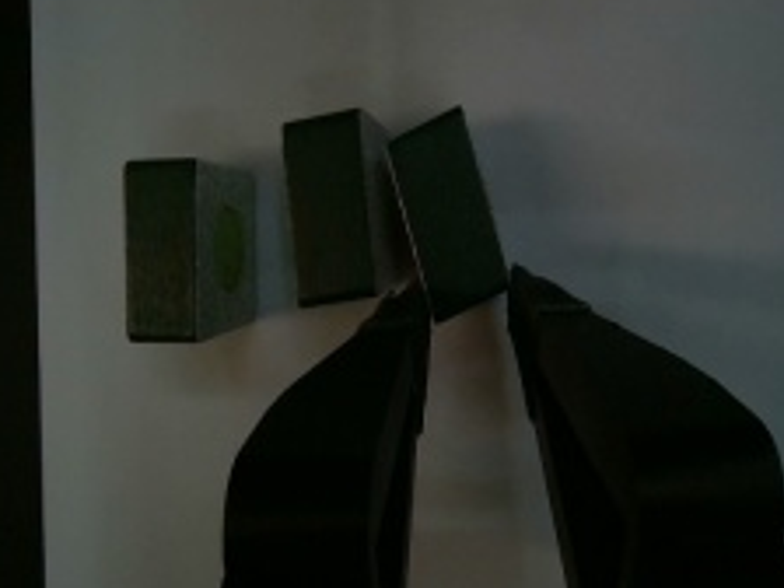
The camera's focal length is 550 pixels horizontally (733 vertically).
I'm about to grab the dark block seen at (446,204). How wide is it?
Approximately 20 mm
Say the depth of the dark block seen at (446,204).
Approximately 135 mm
